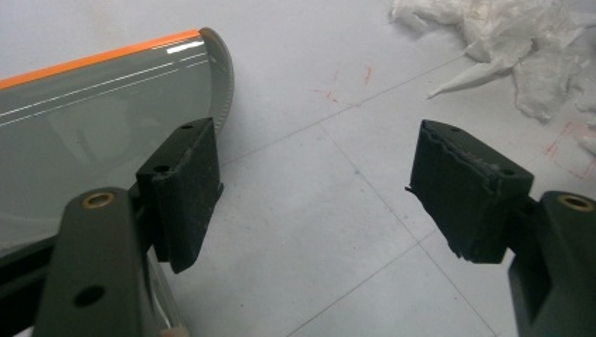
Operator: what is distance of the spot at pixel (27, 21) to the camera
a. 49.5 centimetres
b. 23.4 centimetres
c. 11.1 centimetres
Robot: b
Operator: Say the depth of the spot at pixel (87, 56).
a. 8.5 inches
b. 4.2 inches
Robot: a
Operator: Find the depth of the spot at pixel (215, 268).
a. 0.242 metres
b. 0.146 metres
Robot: b
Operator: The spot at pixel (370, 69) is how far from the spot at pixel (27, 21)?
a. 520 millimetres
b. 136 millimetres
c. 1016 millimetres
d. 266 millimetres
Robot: d
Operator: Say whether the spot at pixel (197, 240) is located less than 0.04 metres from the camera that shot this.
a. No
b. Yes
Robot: a
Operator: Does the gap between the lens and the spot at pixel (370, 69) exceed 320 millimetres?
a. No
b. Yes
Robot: a
